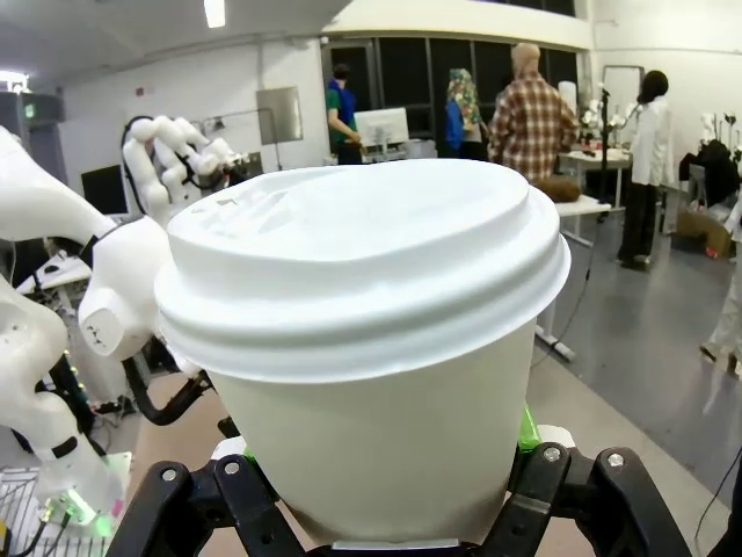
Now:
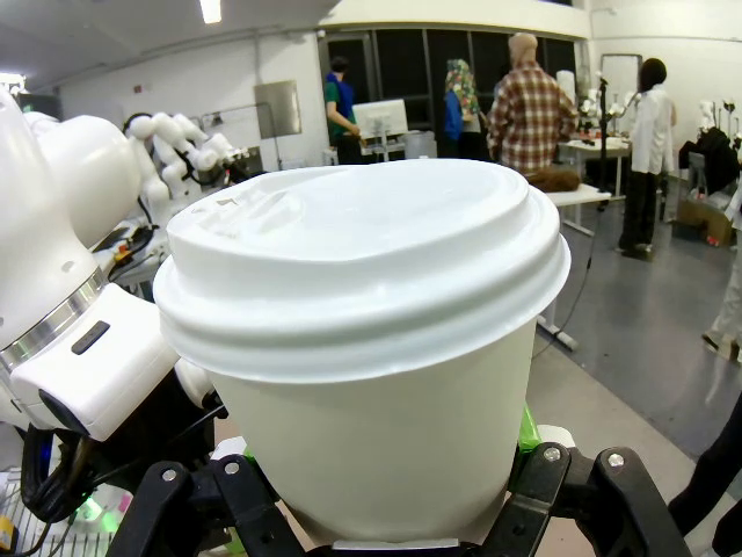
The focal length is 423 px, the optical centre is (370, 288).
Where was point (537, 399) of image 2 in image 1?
[534, 408]
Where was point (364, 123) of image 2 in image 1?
[365, 131]
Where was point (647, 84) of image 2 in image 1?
[649, 95]
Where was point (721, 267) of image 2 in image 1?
[720, 279]
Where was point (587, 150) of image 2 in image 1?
[587, 161]
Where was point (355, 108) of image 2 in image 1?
[356, 116]
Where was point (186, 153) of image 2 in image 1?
[186, 157]
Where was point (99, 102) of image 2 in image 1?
[101, 104]
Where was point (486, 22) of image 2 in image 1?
[489, 32]
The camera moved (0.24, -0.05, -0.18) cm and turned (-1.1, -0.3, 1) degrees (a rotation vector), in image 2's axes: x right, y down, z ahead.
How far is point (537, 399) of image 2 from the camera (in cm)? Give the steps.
Match in image 1: (534, 408)
Lens distortion: too large to triangulate
Estimated depth ≈ 182.0 cm
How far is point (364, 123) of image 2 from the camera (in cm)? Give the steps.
Match in image 1: (365, 131)
Lens distortion: too large to triangulate
Estimated depth ≈ 449.9 cm
